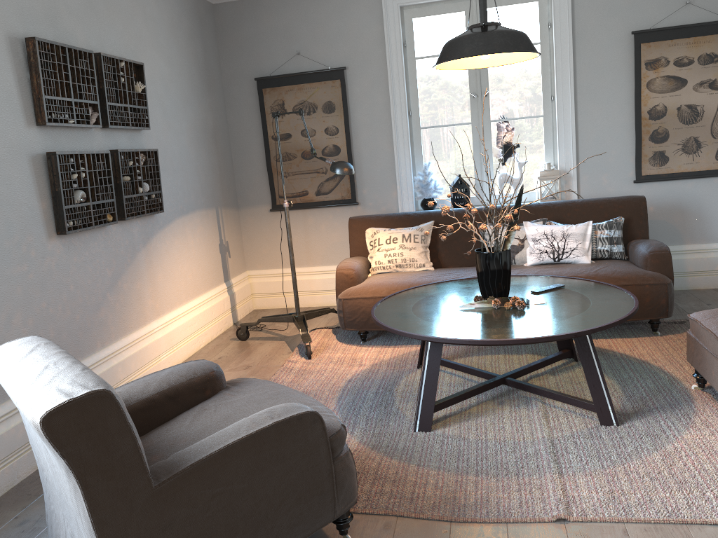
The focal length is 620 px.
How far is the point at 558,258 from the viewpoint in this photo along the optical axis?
4.17 meters

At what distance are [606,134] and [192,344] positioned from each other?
11.6 feet

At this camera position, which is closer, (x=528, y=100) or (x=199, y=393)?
(x=199, y=393)

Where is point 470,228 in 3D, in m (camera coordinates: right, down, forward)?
(0.57, -0.18, 3.16)

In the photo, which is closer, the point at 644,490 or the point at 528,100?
the point at 644,490

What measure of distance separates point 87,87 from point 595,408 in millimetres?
3065

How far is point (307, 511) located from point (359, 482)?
0.61 m

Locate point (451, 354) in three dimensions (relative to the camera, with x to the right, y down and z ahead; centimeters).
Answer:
(58, 56, 387)

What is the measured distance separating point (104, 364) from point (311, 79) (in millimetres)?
2893

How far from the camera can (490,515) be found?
2160 mm

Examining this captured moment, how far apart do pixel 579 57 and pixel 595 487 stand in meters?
3.59

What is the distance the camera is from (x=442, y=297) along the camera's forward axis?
3.37 meters

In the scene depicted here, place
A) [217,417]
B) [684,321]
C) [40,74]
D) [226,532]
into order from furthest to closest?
[684,321], [40,74], [217,417], [226,532]

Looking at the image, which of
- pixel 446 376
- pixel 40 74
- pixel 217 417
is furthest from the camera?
pixel 446 376

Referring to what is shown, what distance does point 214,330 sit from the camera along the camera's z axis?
4798mm

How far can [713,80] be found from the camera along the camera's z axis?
4616 millimetres

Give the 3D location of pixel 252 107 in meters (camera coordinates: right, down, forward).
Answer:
(-0.91, -1.35, 5.34)

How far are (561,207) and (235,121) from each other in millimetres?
2810

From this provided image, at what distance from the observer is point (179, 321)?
430cm

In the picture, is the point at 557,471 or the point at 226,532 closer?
the point at 226,532

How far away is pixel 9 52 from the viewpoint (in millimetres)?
2903

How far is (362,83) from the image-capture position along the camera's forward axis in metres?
5.13

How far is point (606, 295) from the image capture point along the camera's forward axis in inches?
122
